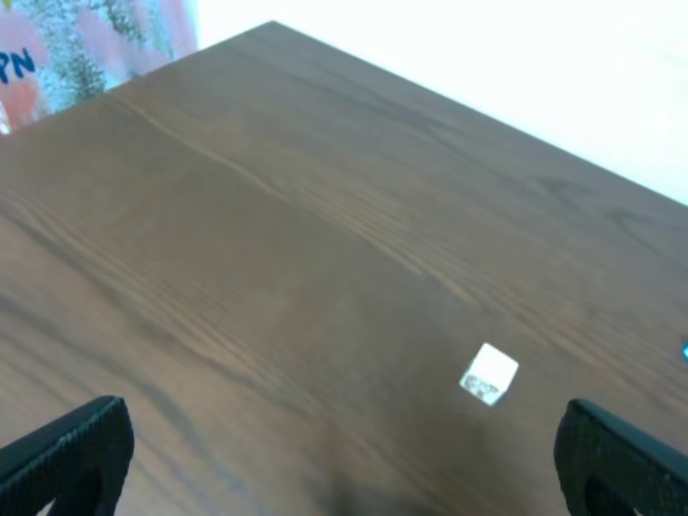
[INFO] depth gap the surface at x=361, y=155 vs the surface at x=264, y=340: 18.7 centimetres
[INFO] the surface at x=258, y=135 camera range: 56.0 centimetres
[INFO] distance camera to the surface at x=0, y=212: 41.9 centimetres
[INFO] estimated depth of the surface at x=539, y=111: 65.9 centimetres
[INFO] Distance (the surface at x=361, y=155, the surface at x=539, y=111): 28.5 centimetres
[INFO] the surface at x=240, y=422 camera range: 33.3 centimetres
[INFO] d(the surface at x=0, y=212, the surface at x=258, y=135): 27.5 centimetres
